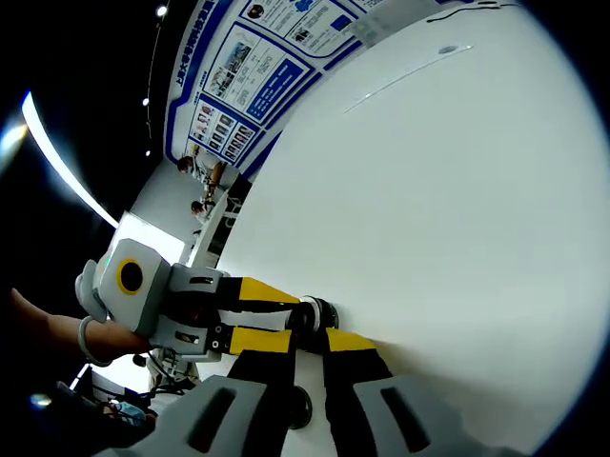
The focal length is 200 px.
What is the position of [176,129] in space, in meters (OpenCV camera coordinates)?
(-2.320, -1.856, 2.634)

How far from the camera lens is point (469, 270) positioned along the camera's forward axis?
81 mm

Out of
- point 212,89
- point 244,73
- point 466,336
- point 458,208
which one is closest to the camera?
point 466,336

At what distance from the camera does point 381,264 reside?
0.433 ft

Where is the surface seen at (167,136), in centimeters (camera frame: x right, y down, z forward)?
(-269.5, -188.4, 280.6)

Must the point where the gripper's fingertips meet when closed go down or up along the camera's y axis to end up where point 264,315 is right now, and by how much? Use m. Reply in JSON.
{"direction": "down", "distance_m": 0.032}

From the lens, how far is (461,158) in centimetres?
10.8

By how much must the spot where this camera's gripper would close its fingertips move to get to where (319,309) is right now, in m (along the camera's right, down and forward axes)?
(0.004, -0.010, 0.008)

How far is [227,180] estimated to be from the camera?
2.131 m

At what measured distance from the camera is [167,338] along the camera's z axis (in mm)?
117

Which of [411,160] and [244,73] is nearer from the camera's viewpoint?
[411,160]

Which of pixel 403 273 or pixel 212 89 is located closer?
pixel 403 273

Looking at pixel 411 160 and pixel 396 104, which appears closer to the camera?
pixel 411 160

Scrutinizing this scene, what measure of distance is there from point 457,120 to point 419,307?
15.9cm

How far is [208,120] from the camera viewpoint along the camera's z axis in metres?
2.401

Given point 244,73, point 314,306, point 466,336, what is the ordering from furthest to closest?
point 244,73, point 314,306, point 466,336

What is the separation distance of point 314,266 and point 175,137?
402.5cm

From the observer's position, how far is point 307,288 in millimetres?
184

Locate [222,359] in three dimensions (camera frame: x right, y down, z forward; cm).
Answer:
(-13.8, 19.9, 25.8)

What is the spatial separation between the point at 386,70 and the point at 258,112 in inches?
95.45

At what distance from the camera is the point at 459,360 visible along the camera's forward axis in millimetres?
62

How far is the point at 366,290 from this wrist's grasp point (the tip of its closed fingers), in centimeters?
4.3

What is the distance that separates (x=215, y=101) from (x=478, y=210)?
9.837 ft

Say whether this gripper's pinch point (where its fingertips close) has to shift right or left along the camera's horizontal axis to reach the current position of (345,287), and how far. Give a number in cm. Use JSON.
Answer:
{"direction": "right", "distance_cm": 2.4}

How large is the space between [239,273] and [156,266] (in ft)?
0.773

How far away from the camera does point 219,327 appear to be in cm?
12.6

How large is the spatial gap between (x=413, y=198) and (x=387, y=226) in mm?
29
